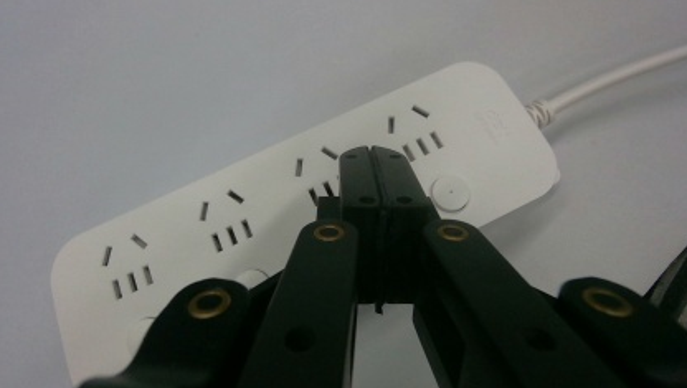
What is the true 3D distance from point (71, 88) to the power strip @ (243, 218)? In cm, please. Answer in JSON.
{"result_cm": 15}

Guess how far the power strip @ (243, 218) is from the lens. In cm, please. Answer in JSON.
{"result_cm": 14}

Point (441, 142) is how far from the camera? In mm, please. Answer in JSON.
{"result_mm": 149}

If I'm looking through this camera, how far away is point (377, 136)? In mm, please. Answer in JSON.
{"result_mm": 151}

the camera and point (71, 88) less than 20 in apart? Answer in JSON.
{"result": true}

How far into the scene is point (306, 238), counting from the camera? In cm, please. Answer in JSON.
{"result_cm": 8}

